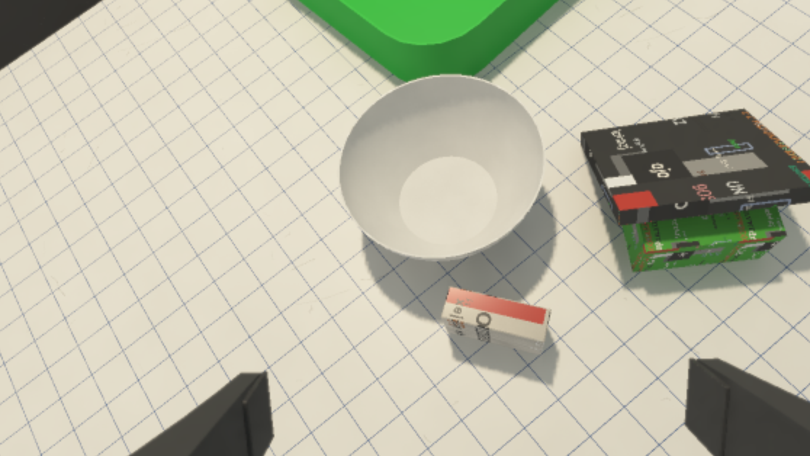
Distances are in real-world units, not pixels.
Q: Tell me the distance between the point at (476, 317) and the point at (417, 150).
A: 6.1 in
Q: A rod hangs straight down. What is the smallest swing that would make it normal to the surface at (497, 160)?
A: 52 degrees
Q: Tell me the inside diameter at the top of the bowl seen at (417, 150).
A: 5.5 in
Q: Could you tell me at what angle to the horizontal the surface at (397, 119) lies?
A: 64 degrees
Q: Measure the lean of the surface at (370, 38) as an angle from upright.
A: 0 degrees
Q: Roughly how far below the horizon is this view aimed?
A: 64 degrees
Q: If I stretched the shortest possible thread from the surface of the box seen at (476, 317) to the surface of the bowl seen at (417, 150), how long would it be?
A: 0.7 in
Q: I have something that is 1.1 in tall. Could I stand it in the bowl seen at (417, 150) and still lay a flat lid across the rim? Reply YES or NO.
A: YES
